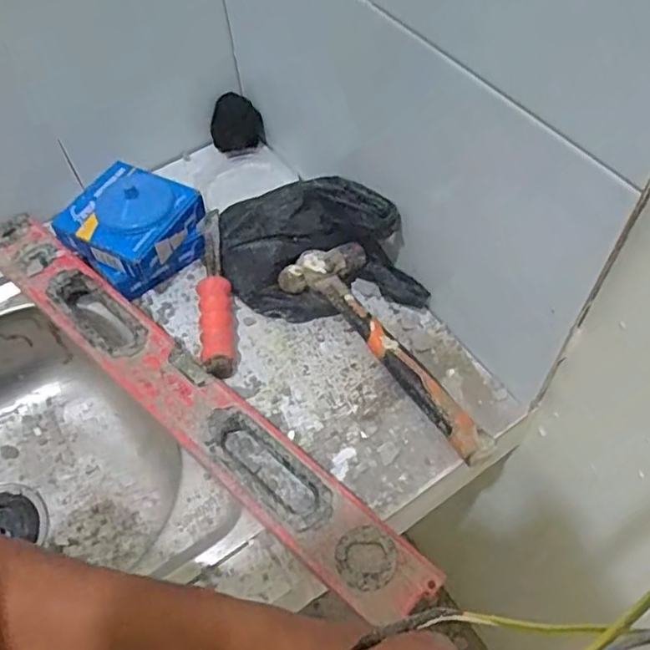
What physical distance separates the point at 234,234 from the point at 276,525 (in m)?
0.305

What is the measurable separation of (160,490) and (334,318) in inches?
10.29

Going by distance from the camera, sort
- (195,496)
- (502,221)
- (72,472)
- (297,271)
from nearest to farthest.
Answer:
(195,496)
(297,271)
(72,472)
(502,221)

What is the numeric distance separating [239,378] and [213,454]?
0.297 ft

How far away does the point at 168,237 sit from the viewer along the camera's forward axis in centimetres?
60.5

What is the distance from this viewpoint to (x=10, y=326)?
0.665m

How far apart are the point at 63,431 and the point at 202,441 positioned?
266 millimetres

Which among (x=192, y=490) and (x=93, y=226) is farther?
(x=93, y=226)

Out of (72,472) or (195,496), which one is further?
(72,472)

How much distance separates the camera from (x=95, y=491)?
2.158 ft

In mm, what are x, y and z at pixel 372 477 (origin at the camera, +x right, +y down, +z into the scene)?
(40, 130, 519)

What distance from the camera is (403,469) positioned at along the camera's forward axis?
521mm

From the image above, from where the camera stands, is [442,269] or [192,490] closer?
[192,490]

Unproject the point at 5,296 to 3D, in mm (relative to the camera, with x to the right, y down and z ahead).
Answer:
(-347, -31, 658)

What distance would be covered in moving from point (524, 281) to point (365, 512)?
451 millimetres

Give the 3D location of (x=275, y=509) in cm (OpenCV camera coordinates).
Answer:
(-3.9, 14.6, 48.0)

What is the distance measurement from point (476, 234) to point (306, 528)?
46.7 cm

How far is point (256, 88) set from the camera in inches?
28.76

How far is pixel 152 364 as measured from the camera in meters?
0.563

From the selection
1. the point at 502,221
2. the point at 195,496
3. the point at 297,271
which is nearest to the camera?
the point at 195,496

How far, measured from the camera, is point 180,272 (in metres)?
0.654

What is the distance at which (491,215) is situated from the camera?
77.7cm

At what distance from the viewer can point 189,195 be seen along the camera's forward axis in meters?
0.624
